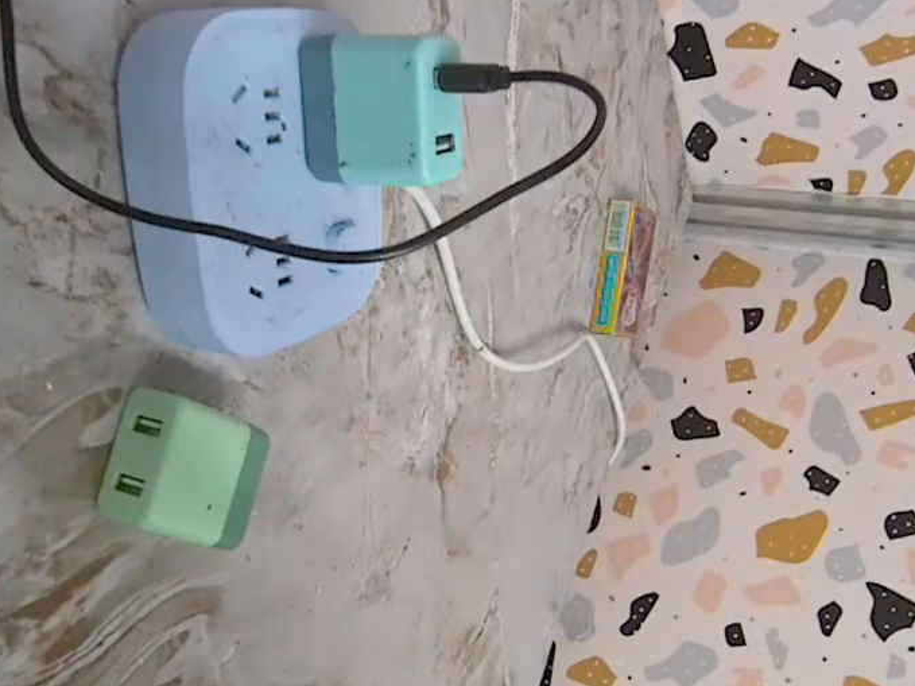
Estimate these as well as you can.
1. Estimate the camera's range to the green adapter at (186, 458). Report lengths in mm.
~282 mm.
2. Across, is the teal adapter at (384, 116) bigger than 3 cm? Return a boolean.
True
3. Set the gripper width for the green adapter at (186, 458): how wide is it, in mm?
~48 mm.
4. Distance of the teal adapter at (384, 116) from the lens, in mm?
~274 mm.
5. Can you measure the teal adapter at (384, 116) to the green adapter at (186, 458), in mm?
~115 mm.
